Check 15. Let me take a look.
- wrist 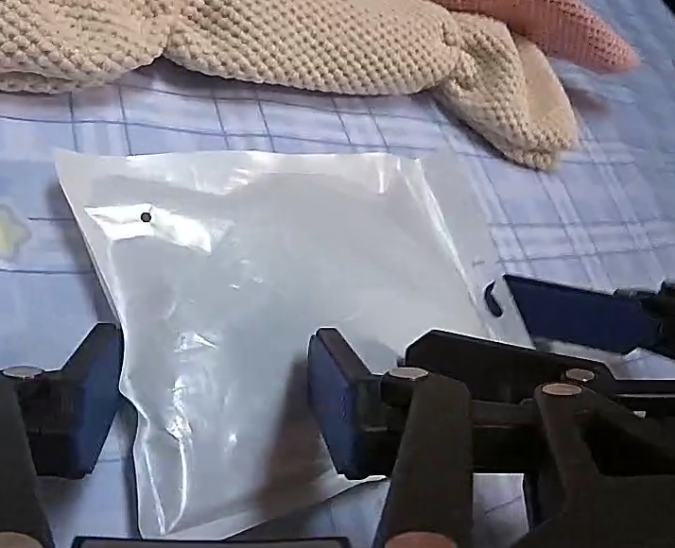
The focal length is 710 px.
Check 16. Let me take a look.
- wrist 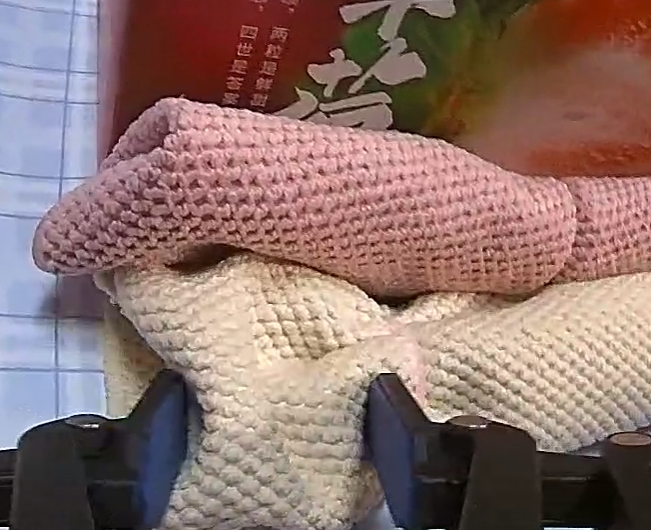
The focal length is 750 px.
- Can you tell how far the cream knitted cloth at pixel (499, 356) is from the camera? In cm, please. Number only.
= 17.2
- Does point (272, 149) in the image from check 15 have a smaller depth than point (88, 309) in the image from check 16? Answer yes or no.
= no
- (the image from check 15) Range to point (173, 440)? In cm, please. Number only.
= 15.0
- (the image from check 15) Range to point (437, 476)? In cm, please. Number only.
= 8.0
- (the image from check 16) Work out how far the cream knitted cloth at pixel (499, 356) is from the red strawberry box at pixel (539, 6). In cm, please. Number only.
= 8.5
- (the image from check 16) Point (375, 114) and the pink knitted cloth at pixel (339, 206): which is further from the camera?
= point (375, 114)
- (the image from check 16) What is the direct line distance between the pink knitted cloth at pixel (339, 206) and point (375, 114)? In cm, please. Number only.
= 3.7
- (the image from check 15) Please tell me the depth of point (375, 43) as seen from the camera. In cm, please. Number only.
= 25.0
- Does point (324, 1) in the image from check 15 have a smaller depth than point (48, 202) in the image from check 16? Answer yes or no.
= no
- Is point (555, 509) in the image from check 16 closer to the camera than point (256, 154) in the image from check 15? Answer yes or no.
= yes
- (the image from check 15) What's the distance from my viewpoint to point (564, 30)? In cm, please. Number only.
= 31.9
